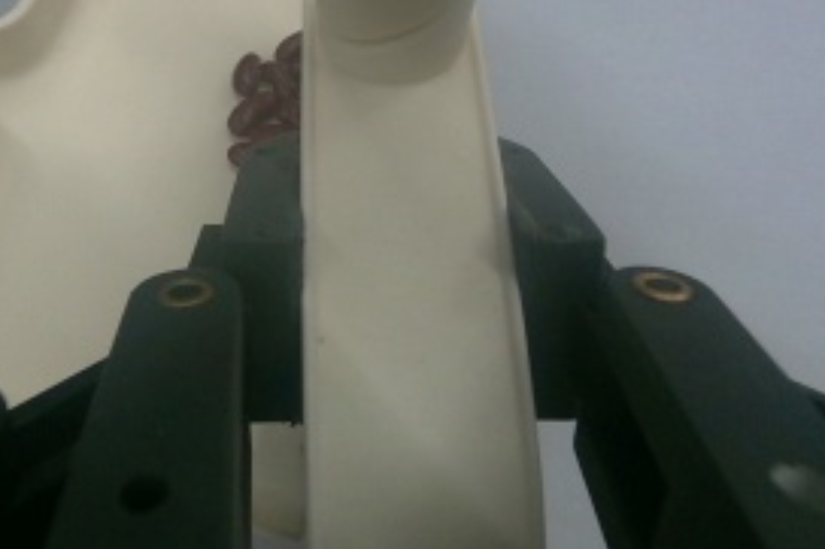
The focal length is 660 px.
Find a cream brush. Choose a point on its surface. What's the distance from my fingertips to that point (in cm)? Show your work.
Where the fingertips would meet: at (387, 232), depth ≈ 11.2 cm
Cream brush: at (407, 286), depth ≈ 8.1 cm
Forward = object depth - fingertip depth = 8.1 - 11.2 = -3.1 cm
Right of the fingertips ≈ 0.0 cm
Down from the fingertips ≈ 0.5 cm
Total distance = √(forward² + right² + down²) = √((-3.1)² + 0.0² + 0.5²) = 3.1 cm
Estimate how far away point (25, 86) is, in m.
0.19
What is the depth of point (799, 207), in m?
0.19
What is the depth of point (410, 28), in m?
0.09
